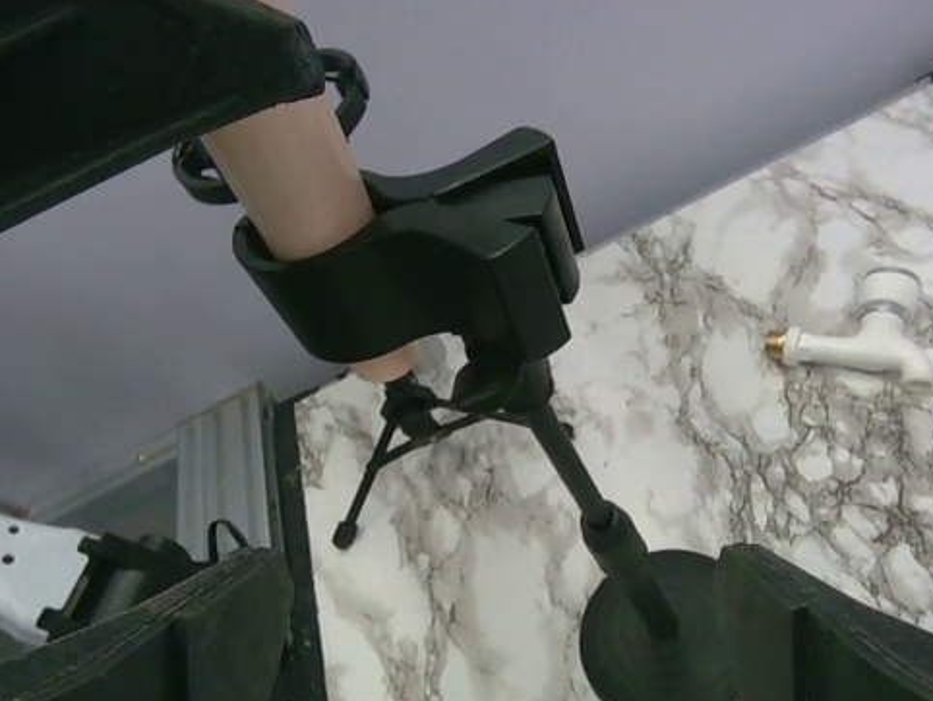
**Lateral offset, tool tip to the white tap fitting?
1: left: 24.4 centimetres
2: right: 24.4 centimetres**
2

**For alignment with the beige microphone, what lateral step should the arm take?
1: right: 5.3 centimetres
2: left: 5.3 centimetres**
2

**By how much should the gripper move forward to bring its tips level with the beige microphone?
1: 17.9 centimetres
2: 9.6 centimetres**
2

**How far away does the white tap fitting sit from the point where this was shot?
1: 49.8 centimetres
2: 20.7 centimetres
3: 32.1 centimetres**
1

